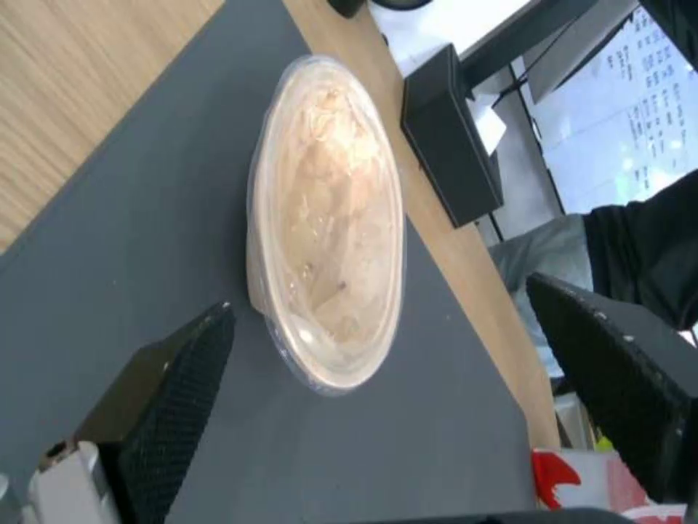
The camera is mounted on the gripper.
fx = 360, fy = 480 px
From where the picture was taken, the bowl at 326,218 is about 30.2 cm away.
From where the picture was taken, the point at 564,181 is about 275.9 cm away.
From where the picture was taken, the point at 231,436 is about 22.5 cm away.
From where the picture was taken, the point at 249,316 is about 25.9 cm away.
From where the picture was taken, the point at 353,487 is about 30.1 cm away.
